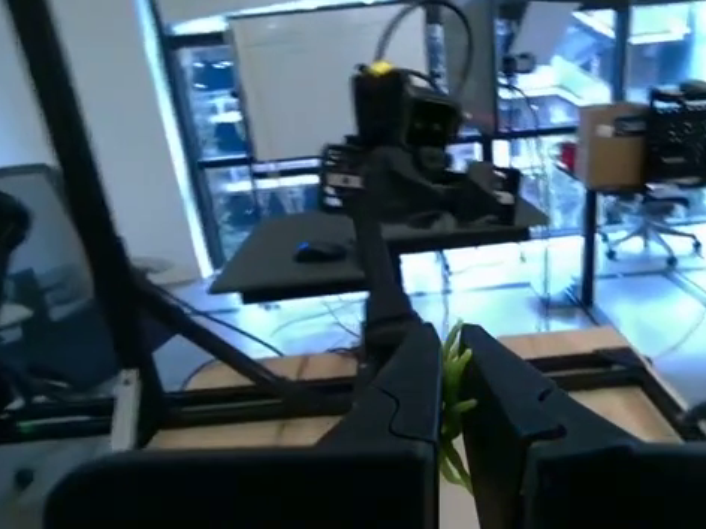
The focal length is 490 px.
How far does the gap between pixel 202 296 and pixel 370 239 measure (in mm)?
2955

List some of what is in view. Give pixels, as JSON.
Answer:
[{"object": "green decoration", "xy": [452, 386]}]

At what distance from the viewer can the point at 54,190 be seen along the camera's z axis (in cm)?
195.4

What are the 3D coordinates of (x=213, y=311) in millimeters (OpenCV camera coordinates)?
(-895, 307, 3278)

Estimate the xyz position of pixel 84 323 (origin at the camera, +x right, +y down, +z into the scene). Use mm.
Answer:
(-1079, 240, 2097)

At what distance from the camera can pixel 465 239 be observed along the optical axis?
3.487 feet

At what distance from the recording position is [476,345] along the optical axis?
90 mm

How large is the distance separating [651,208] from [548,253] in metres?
0.773

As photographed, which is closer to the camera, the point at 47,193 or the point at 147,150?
the point at 47,193

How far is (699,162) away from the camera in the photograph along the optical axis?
6.343 ft

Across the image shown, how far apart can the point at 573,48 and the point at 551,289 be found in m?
1.633

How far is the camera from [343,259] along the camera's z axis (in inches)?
46.34

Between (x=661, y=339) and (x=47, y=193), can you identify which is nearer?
(x=47, y=193)

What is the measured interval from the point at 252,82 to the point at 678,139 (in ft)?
7.709

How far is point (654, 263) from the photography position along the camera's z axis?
3.012 meters

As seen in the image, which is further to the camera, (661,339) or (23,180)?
(661,339)

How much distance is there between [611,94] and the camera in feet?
10.147

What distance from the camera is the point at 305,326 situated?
9.512ft
